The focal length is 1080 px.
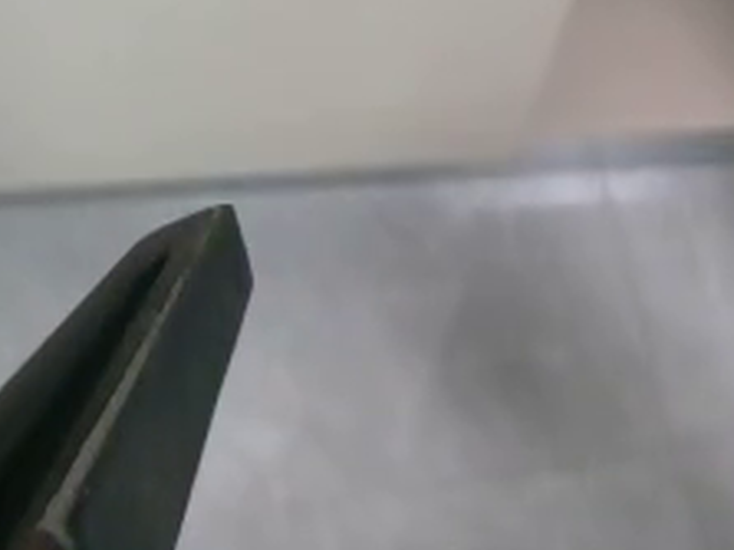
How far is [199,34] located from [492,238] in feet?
1.211

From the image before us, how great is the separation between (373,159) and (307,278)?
13.9 centimetres

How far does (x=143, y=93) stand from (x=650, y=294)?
47.0 cm

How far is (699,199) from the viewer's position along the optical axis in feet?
3.233

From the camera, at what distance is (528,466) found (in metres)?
0.876

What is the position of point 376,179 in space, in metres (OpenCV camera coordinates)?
(0.012, -0.086, 0.976)

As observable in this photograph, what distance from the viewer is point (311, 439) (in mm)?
879

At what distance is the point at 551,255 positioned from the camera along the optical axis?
0.956 metres

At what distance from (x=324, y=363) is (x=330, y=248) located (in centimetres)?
10.4

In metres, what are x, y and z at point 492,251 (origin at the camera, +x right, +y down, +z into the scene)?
(0.113, -0.021, 0.955)

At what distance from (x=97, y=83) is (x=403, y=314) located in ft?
1.087

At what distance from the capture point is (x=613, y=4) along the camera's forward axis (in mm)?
912

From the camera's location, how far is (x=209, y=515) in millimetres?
845

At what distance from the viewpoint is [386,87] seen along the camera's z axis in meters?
0.755

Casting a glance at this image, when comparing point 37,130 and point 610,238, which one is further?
point 610,238

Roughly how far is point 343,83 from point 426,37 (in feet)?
0.230

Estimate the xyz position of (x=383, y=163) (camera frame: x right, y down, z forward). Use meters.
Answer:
(0.016, -0.087, 0.847)

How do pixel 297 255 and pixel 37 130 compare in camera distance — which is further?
pixel 297 255

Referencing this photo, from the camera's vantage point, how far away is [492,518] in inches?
33.61

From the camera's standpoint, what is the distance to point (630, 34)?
35.57 inches
